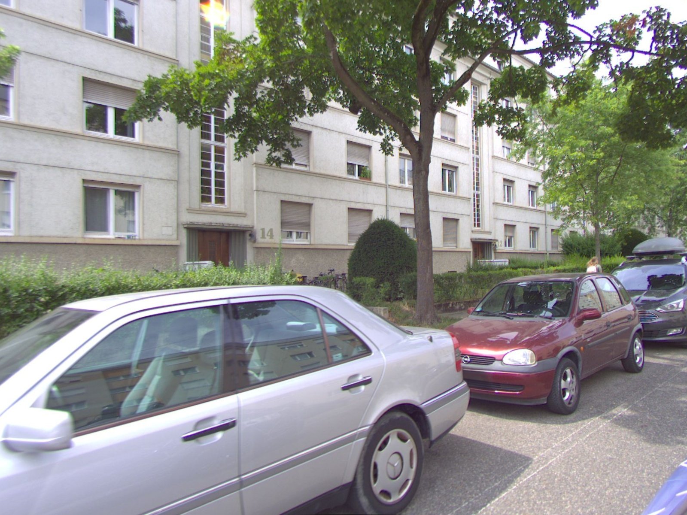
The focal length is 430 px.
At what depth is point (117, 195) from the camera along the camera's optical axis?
1396 centimetres

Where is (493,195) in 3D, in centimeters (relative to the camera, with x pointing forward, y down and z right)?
(2766, -388, 985)

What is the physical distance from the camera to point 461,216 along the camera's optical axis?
2512 centimetres

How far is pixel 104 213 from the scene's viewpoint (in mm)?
13524

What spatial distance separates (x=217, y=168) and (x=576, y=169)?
14.3 meters

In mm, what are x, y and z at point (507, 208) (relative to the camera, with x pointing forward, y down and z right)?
(28455, -3196, 11038)

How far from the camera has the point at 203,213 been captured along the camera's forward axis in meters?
15.3

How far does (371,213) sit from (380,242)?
275 inches

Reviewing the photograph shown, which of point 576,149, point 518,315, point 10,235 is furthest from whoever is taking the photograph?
point 576,149

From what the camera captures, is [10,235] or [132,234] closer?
[10,235]

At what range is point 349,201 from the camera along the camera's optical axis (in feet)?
64.1

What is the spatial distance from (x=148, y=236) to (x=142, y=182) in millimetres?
1685

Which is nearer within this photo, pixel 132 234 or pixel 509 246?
pixel 132 234

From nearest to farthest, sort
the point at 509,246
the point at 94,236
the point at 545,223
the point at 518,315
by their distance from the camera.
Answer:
1. the point at 518,315
2. the point at 94,236
3. the point at 509,246
4. the point at 545,223

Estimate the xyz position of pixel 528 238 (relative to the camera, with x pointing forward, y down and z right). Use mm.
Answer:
(30187, -1325, 13239)

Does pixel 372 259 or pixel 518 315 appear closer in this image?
pixel 518 315

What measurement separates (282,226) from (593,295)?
13.3 metres

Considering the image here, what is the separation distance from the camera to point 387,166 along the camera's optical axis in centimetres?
2110

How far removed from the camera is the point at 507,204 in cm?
2842

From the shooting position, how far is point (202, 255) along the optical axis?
1569 centimetres

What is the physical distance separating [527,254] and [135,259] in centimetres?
2323

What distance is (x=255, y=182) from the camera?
16.5m

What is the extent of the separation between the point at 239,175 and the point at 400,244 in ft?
22.4
